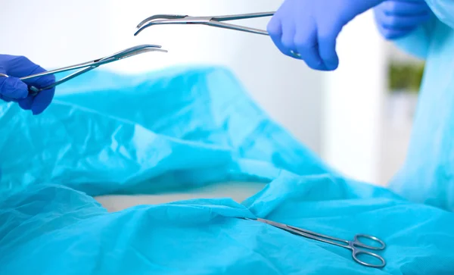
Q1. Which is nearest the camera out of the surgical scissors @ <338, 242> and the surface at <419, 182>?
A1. surgical scissors @ <338, 242>

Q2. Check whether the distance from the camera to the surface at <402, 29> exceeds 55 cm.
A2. yes

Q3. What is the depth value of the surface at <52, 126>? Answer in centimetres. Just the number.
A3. 81.2

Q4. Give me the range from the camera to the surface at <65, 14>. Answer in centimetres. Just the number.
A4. 102.9

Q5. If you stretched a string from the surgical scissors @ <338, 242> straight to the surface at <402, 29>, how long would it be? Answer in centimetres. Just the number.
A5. 34.1

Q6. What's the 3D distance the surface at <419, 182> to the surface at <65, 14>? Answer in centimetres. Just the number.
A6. 55.8

